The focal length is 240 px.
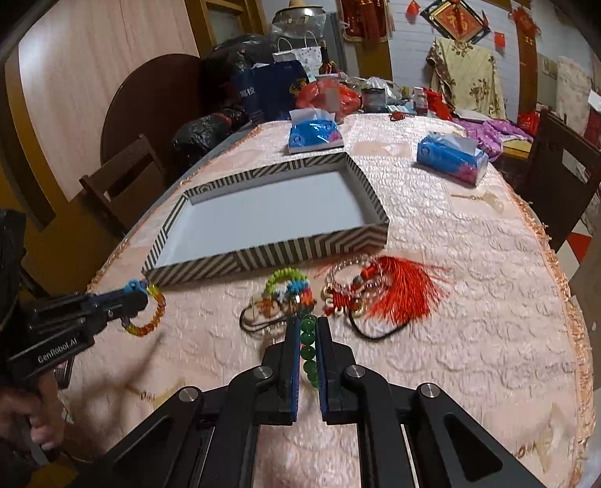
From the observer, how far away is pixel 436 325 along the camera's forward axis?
19.2cm

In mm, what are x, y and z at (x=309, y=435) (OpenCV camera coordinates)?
(7, 149, 145)

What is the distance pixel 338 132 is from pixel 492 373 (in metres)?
0.544

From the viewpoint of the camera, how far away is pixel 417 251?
0.265 m

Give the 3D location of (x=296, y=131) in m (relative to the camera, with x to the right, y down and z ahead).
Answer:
(-0.011, -0.277, 0.545)

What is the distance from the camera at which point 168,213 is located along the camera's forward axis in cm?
47.6

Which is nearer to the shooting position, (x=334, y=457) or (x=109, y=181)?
(x=334, y=457)

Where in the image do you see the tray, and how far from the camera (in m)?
[268,256], 0.275 m

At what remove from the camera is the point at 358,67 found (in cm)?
208.4

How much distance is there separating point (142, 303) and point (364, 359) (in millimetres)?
198

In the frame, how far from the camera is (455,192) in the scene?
0.345 metres

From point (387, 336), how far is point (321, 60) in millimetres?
1194

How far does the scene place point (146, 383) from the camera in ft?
0.635

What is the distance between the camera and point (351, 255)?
27.8 centimetres

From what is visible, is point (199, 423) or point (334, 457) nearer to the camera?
point (199, 423)

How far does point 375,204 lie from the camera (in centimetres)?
30.0

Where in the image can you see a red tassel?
(404, 287)

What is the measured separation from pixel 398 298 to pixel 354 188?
0.213 metres

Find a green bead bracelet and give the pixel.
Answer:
(308, 350)

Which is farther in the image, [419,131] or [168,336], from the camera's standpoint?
[419,131]
